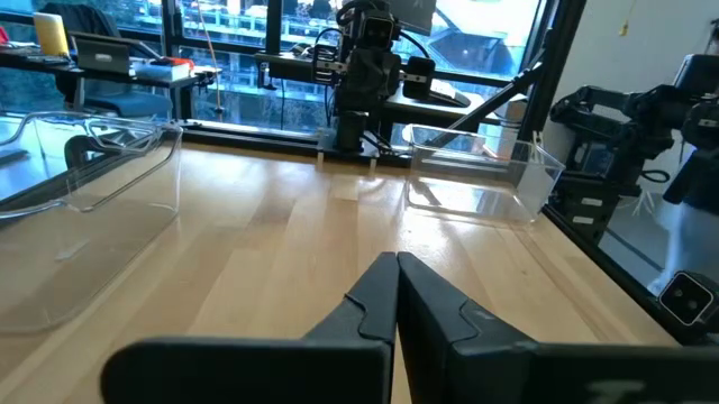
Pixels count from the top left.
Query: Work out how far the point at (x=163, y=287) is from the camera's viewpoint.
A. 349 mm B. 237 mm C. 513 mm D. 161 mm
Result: A
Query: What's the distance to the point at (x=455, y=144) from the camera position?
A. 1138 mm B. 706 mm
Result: B
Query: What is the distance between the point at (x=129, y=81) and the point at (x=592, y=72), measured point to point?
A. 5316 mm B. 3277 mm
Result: B
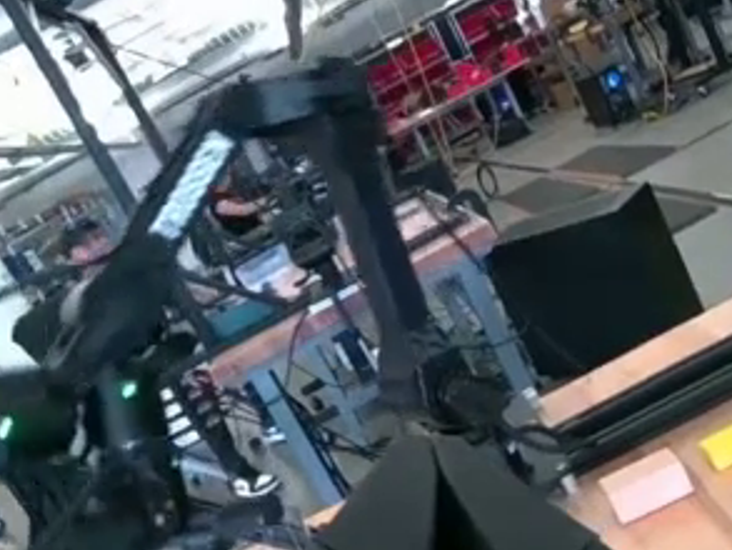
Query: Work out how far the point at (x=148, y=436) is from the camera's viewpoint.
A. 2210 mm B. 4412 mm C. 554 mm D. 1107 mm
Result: C
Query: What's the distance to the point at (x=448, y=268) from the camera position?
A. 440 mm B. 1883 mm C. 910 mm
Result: B
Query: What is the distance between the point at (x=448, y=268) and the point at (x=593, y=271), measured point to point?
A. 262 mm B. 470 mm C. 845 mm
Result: C
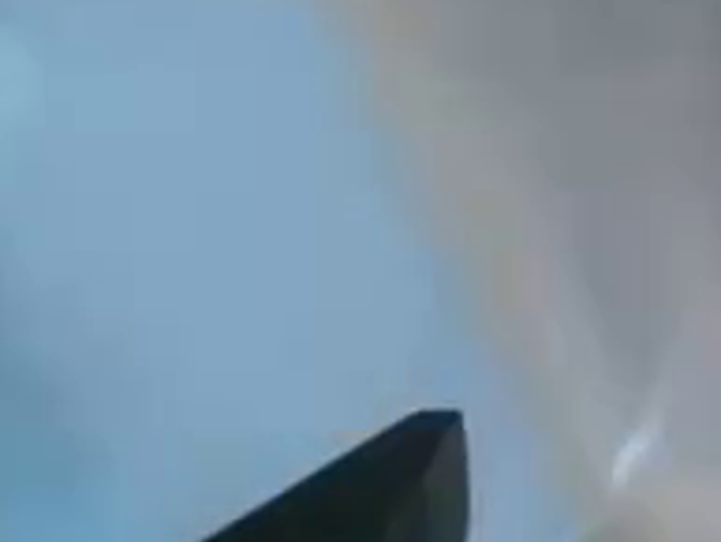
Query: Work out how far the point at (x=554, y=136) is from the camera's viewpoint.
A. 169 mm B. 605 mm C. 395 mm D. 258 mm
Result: A
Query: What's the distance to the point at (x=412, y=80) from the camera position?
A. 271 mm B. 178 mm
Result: B
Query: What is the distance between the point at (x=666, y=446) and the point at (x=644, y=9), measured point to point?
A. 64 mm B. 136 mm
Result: A
